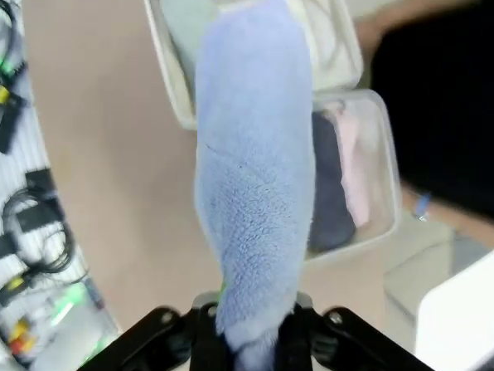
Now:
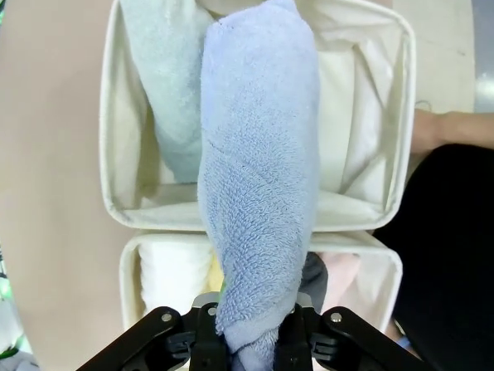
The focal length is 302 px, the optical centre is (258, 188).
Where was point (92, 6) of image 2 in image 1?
[103, 16]
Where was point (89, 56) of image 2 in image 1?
[114, 49]
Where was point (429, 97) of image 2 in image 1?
hidden
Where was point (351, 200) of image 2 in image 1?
[331, 72]
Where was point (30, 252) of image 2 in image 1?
[103, 220]
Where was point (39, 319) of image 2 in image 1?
[123, 285]
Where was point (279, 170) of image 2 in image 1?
moved
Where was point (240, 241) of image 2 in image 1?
moved
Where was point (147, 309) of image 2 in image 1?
hidden
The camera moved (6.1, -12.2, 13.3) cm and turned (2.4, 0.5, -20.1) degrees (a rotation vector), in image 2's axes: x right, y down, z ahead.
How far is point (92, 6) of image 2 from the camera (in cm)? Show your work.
In image 1: (103, 16)
Lens distortion: too large to triangulate
Depth ≈ 30.8 cm
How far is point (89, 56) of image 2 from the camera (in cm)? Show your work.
In image 1: (114, 49)
Lens distortion: too large to triangulate
Depth ≈ 32.4 cm
